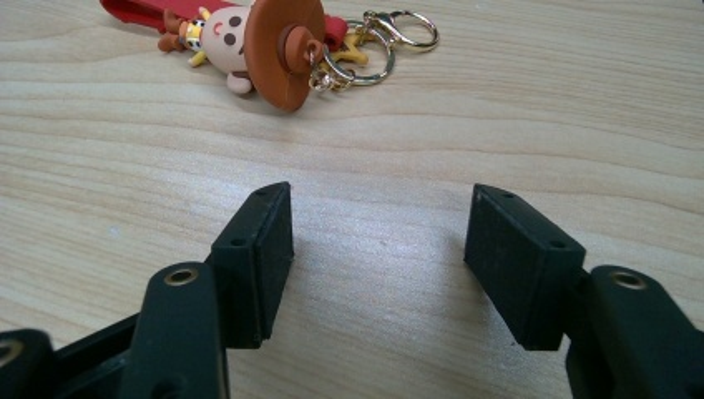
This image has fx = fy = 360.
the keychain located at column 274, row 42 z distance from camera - 5 in
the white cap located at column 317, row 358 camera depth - no white cap visible
